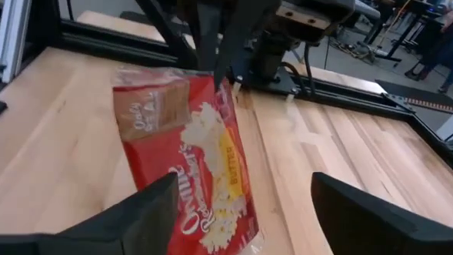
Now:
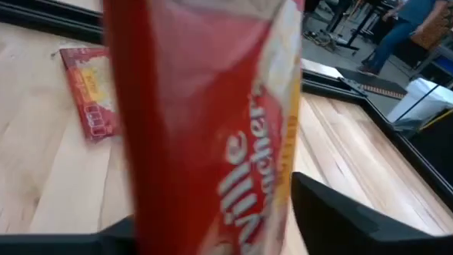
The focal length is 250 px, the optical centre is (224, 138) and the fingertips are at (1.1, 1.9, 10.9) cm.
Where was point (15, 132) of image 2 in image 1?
[83, 149]
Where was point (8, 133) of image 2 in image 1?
[78, 151]
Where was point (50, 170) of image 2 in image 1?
[111, 184]
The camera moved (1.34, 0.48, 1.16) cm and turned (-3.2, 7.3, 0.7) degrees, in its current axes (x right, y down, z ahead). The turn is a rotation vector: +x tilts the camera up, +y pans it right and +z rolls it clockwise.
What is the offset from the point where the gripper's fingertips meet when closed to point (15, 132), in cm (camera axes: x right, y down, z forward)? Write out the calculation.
In image 1: (83, 149)
Lens distortion: small
With the camera's turn undone = (83, 149) rotated by (3.2, -7.3, -0.7) degrees = (38, 137)
Disparity in x = 38 − 15 = 23 px
Pixels from centre = 38 − 224 = -186 px
Depth = (focal length × move right − pixels from centre × move ahead) ÷ disparity = (250 × 1.34 − (-186) × 1.16) ÷ 23 = (335 − (-215.76)) ÷ 23 = 550.76 ÷ 23 = 23.9 cm
Right of the camera ≈ -20.2 cm
Down from the camera ≈ -0.6 cm
From the fingertips = (right, down, depth) − fingertips = (-20.2, -0.6, 23.9) − (1.1, 1.9, 10.9) = (-21.3, -2.5, 13.0) cm
Between the fingers? no
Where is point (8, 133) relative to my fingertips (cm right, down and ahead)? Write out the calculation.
In image 1: (78, 151)
Lens distortion: small
With the camera's turn undone = (78, 151) rotated by (3.2, -7.3, -0.7) degrees = (32, 140)
Disparity in x = 32 − 8 = 24 px
Pixels from centre = 32 − 224 = -192 px
Depth = (focal length × move right − pixels from centre × move ahead) ÷ disparity = (250 × 1.34 − (-192) × 1.16) ÷ 24 = (335 − (-222.72)) ÷ 24 = 557.72 ÷ 24 = 23.2 cm
Right of the camera ≈ -20.2 cm
Down from the camera ≈ -0.5 cm
From the fingertips = (right, down, depth) − fingertips = (-20.2, -0.5, 23.2) − (1.1, 1.9, 10.9) = (-21.3, -2.4, 12.3) cm
Between the fingers? no
